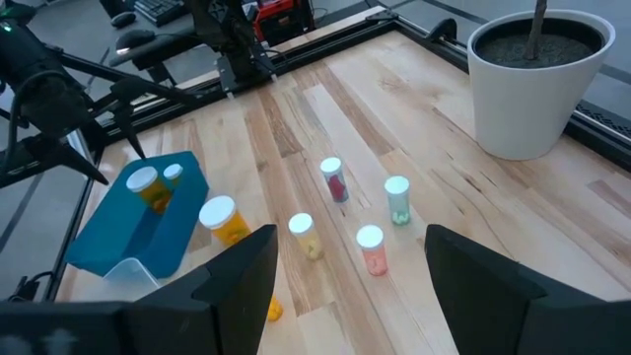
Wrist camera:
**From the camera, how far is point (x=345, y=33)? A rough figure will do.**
Approx. 31 inches.

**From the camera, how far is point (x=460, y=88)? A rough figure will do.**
Approx. 22 inches.

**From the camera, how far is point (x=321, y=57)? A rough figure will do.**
Approx. 30 inches.

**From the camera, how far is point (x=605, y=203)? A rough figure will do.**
Approx. 14 inches.

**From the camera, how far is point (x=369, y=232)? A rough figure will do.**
Approx. 13 inches.

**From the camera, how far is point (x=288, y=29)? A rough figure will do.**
Approx. 119 inches.

